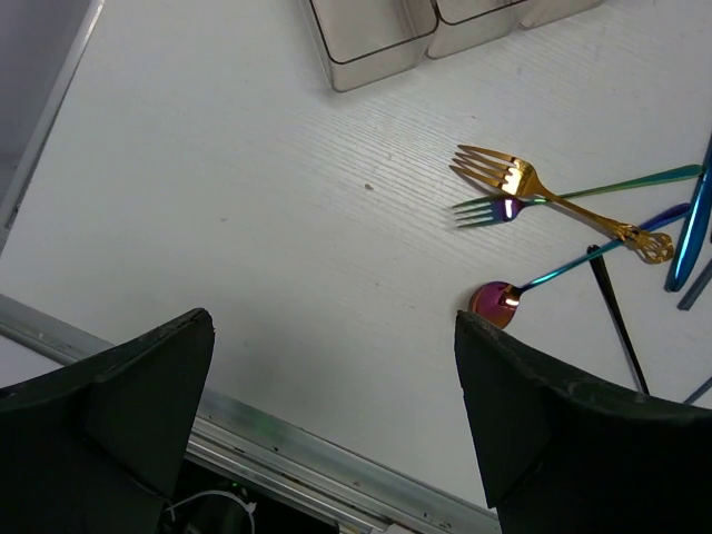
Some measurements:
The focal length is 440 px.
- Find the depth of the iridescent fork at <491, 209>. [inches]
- 13.9 in
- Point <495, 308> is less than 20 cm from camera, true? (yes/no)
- No
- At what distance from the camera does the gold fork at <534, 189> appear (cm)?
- 34.0 cm
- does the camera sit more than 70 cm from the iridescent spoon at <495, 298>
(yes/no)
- No
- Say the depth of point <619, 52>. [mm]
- 348 mm
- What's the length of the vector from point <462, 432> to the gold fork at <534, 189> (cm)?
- 20.9 cm
